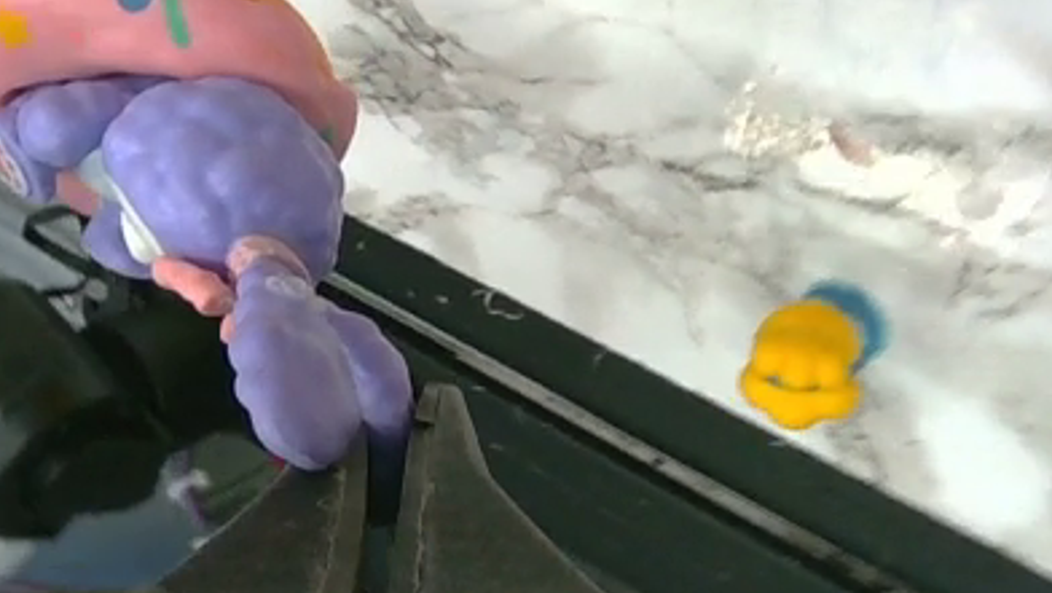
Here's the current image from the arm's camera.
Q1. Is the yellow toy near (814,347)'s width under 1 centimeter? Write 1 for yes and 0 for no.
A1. 0

